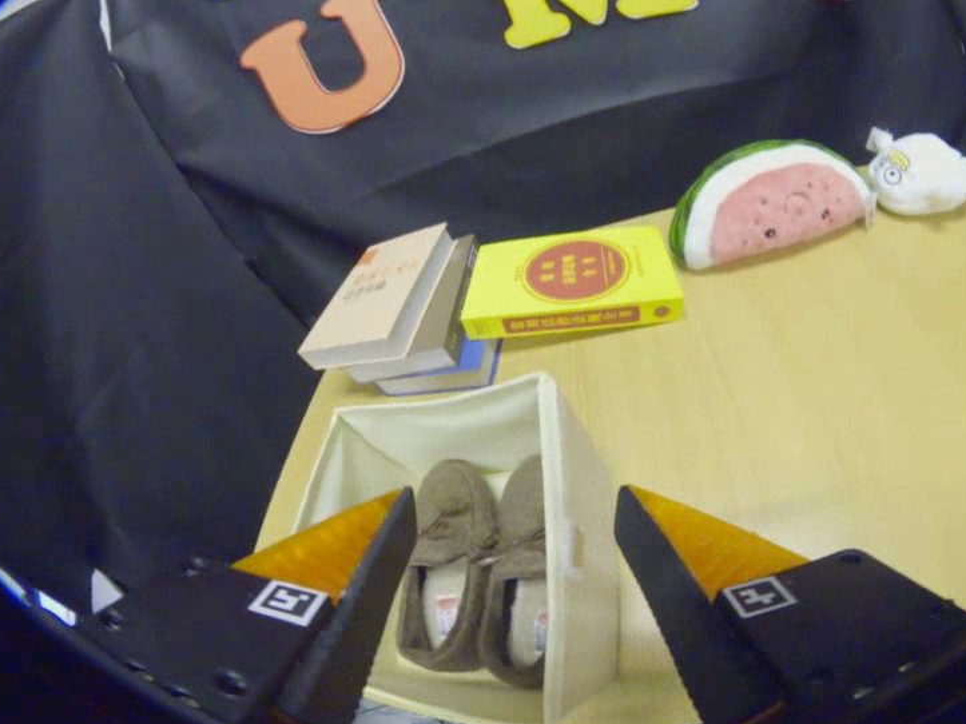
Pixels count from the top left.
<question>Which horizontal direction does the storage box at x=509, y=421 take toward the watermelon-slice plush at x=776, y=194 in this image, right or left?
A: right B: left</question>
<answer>A: right</answer>
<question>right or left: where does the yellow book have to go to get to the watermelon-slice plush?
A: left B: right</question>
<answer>B: right</answer>
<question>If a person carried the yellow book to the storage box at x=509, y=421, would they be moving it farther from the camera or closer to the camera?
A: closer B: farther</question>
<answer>A: closer</answer>
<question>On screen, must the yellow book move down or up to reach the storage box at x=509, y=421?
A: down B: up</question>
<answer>A: down</answer>
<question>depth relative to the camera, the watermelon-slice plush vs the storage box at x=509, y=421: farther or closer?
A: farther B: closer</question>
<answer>A: farther</answer>
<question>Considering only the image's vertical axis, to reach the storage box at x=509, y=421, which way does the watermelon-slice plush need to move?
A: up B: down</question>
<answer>B: down</answer>
